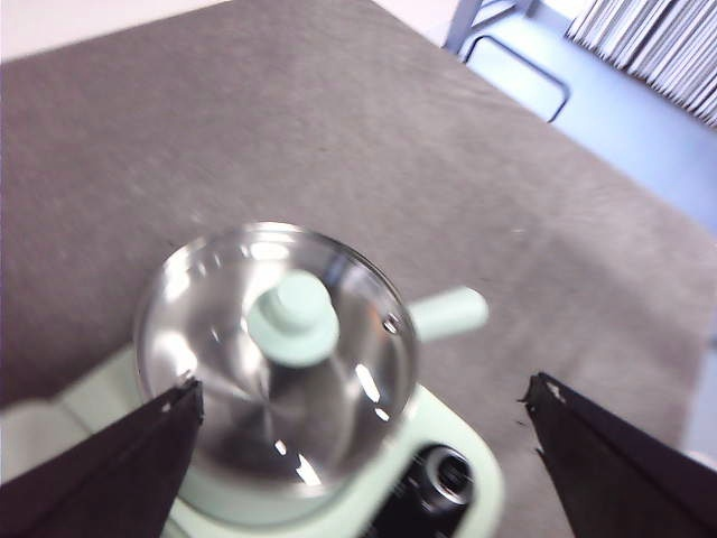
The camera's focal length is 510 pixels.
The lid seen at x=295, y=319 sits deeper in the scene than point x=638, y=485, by 17.5 centimeters.
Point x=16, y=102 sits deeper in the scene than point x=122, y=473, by 42.5 centimeters.
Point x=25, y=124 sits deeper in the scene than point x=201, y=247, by 20.4 centimeters.
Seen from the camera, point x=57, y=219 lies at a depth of 45.2 centimeters.
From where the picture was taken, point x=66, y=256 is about 43.4 centimeters away.
